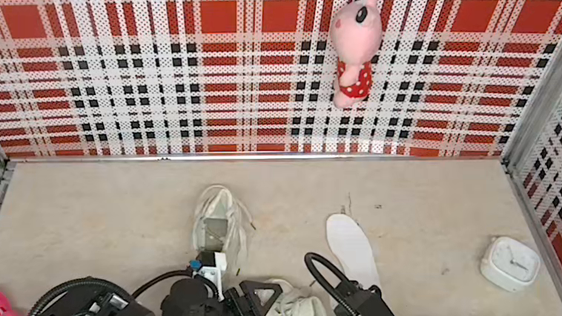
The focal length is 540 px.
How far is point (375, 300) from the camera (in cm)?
69.2
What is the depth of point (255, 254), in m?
1.086
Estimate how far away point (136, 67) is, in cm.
110.0
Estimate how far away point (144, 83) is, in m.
1.136
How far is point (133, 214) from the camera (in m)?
1.152
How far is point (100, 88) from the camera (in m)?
1.147
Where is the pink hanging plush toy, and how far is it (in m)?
(356, 27), 0.917 m
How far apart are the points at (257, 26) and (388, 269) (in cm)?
52.8
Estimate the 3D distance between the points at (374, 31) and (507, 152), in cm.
53.1
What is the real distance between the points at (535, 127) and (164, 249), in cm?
82.9
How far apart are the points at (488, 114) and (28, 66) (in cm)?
97.6
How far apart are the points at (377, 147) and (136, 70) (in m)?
0.574
